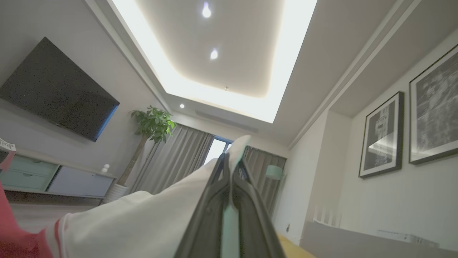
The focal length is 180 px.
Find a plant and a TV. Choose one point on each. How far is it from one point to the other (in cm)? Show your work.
Plant: pixel (156, 125), depth ≈ 333.8 cm
TV: pixel (50, 88), depth ≈ 182.7 cm
Offset in the image plane ≈ 62.3 cm
Depth offset = 333.8 − 182.7 = 151.1 cm
Total distance = √(offset in the image plane² + depth offset²) = √(62.3² + 151.1²) = 163.4 cm
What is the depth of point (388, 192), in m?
1.129
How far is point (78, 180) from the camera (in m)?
2.167
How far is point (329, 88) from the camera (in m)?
2.083
